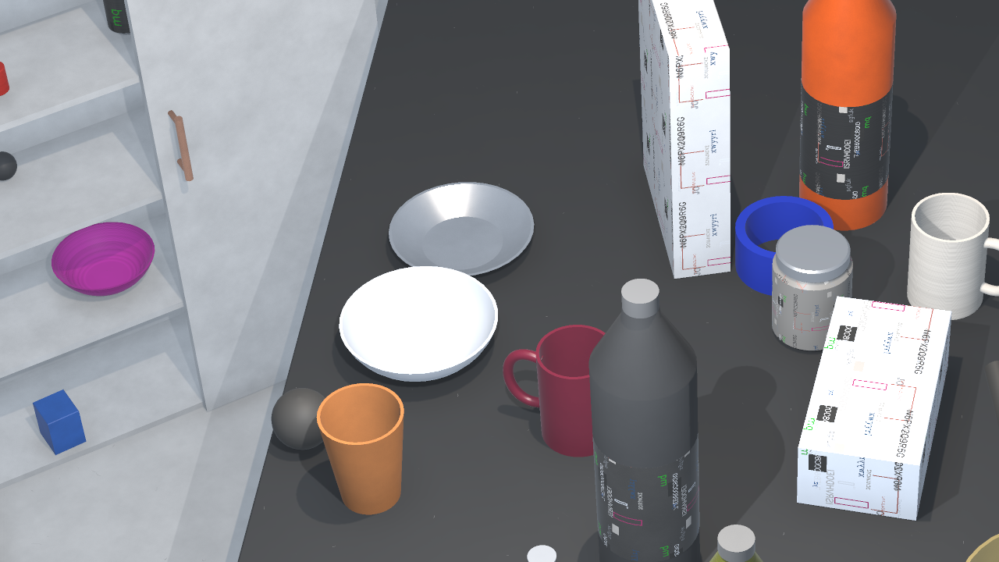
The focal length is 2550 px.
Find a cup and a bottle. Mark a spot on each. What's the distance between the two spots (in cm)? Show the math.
Cup: at (364, 445), depth ≈ 221.2 cm
Bottle: at (645, 435), depth ≈ 206.8 cm
Gap across the image ≈ 23.6 cm
Depth gap = 221.2 - 206.8 = 14.4 cm
Total distance = √(gap across the image² + depth gap²) = √(23.6² + 14.4²) = 27.6 cm
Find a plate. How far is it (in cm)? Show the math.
Pixel: (461, 228)
Opposite edges: (393, 216), (530, 237)
Size in pixels = √((530 - 393)² + (237 - 216)²) = 139 px
Physical size ≈ 14.3 cm
Depth = focal length · physical size / size in pixels = 2550 · 14.3 / 139 = 262.3 cm
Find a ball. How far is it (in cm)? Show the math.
Pixel: (297, 418)
Opposite edges: (295, 448), (299, 388)
Size in pixels = √((299 - 295)² + (448 - 388)²) = 60 px
Physical size ≈ 5.5 cm
Depth = focal length · physical size / size in pixels = 2550 · 5.5 / 60 = 233.8 cm
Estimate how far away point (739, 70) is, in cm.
274.2
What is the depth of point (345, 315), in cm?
242.9
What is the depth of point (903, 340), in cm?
230.9
